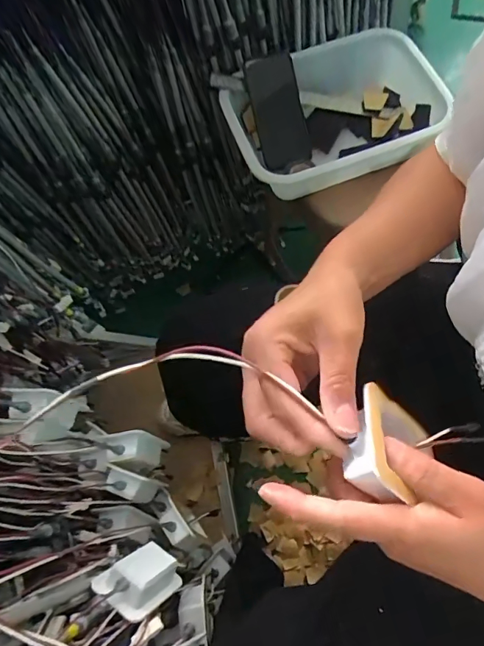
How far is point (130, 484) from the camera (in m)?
0.50
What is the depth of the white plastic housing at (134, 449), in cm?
52.6
